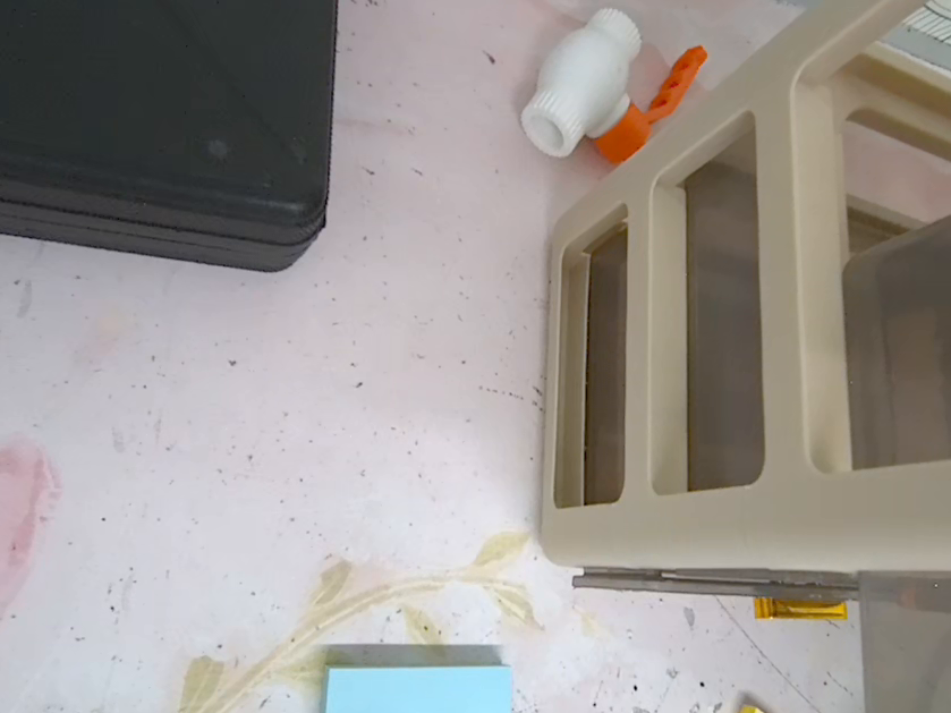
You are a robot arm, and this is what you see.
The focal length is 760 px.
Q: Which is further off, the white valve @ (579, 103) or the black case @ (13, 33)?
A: the white valve
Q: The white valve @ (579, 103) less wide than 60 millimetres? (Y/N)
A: Y
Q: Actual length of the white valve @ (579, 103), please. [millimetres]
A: 74 millimetres.
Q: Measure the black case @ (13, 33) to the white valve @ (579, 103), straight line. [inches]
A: That's roughly 9.0 inches.
